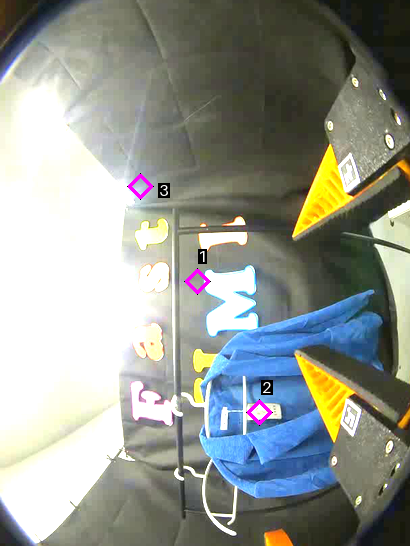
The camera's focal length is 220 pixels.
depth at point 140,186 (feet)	4.0
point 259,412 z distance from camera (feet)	1.3
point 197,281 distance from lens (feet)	3.8
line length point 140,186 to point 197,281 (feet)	2.4
